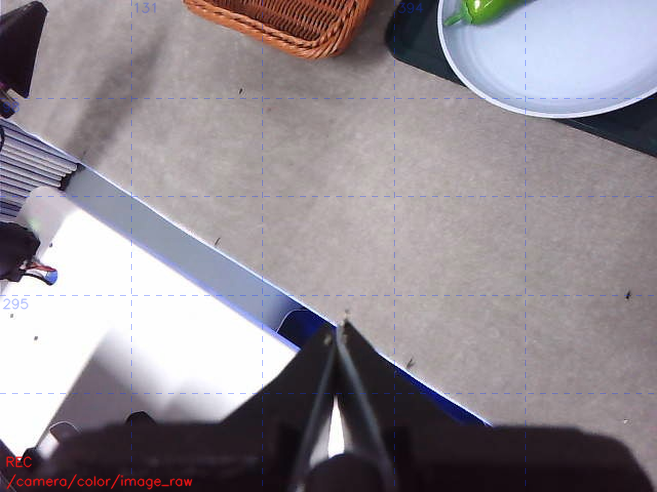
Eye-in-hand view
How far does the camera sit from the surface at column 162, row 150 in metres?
0.506

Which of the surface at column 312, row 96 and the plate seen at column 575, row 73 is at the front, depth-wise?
plate seen at column 575, row 73

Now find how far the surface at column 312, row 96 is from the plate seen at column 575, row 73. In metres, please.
0.227

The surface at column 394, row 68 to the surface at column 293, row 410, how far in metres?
0.396

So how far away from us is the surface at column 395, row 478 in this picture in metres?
0.066

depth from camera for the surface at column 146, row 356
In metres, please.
0.449

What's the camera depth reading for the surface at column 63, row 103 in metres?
0.581

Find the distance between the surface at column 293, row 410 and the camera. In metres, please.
0.083

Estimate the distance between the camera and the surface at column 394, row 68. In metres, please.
0.424

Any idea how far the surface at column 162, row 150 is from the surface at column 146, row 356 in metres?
0.219

